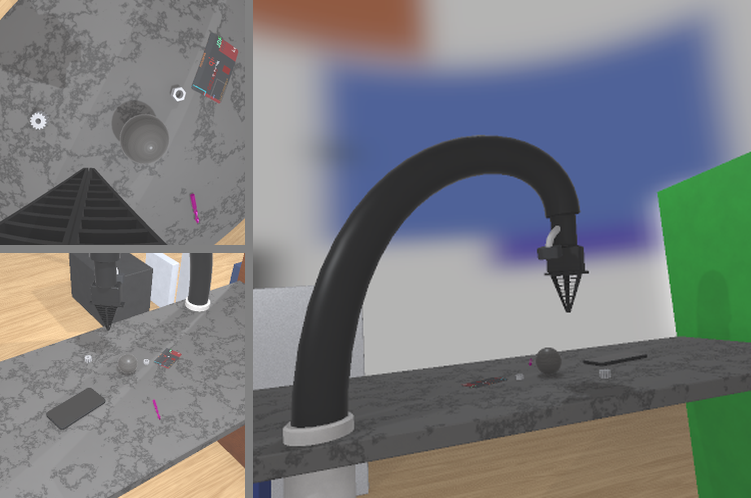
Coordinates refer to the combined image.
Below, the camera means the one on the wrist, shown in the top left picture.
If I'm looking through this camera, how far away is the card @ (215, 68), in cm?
24.6 centimetres
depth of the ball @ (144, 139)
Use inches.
7.8 inches
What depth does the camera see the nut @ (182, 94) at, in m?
0.244 metres
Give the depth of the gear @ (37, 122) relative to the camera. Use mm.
225 millimetres
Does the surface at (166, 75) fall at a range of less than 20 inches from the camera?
yep
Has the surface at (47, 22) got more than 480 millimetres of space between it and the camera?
nope
